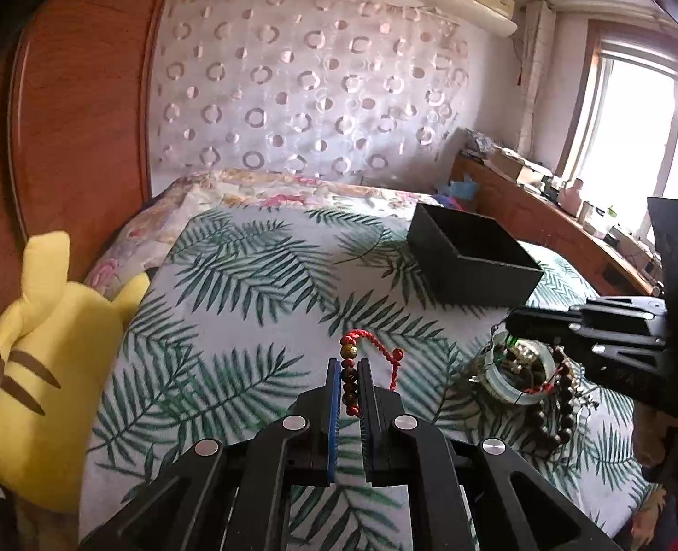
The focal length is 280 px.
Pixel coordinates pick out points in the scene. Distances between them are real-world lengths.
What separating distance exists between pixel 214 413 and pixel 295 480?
4.41 inches

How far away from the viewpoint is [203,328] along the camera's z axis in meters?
0.201

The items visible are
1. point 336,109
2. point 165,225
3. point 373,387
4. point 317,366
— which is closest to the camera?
point 373,387

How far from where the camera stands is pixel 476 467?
0.192ft

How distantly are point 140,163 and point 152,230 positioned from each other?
1.510ft

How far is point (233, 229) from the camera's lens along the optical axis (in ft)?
1.069

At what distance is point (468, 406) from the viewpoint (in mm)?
178

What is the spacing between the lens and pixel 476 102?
5.896 ft

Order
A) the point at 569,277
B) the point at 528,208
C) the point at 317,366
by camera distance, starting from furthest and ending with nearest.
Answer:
the point at 528,208 > the point at 569,277 > the point at 317,366

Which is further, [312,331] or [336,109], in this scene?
[336,109]

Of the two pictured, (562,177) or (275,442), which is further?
(562,177)

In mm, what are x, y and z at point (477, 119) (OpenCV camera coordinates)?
(1123, -1321, 1892)

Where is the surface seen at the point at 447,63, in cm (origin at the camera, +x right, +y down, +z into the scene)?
(78.9, -163.1, 158.4)

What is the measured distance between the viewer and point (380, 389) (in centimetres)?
9.5

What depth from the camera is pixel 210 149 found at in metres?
1.766

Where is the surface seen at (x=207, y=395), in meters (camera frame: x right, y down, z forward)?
(-0.086, 0.075, 0.157)

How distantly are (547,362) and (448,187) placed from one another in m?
1.829

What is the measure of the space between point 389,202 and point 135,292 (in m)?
1.149

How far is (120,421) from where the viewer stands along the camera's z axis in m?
0.123

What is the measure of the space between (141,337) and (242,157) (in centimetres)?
198.5

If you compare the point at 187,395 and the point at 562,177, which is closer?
the point at 187,395

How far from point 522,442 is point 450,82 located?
2.338m

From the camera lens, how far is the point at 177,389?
0.507ft
